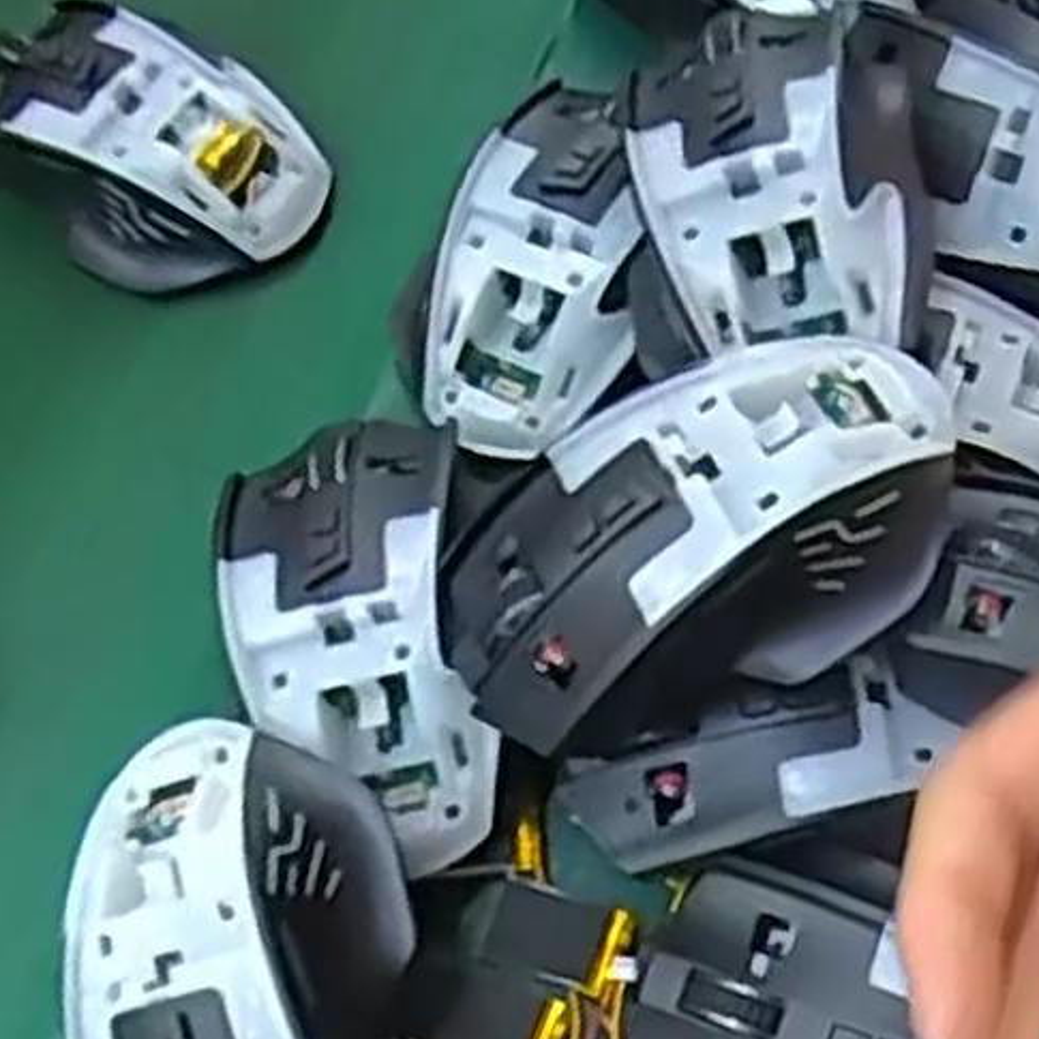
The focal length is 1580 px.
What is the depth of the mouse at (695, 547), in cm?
33.6
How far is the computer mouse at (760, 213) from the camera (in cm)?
38.6
